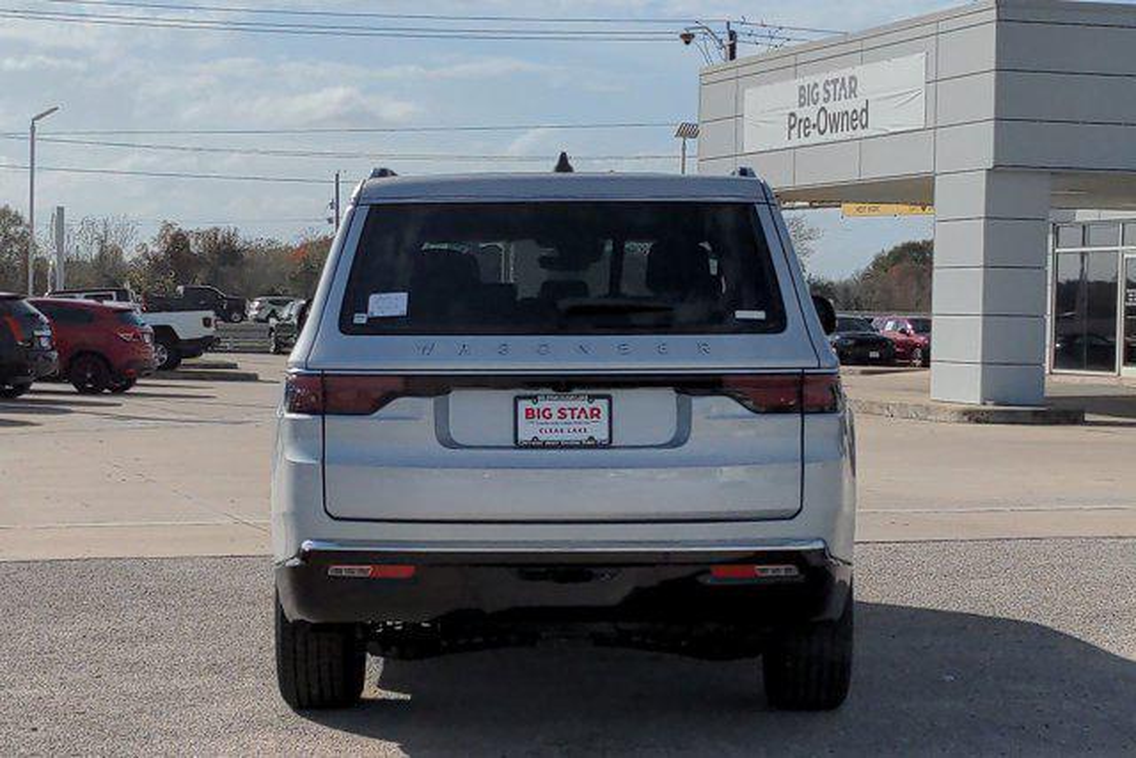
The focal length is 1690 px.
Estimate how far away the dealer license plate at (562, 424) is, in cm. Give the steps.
Edges: (514, 420), (611, 420)
True size ≈ 30.9 cm
Size in pixels = 611 - 514 = 97 px
Distance from the camera = focal length * true size / size in pixels = 1690 * 30.9 / 97 = 538.4 cm
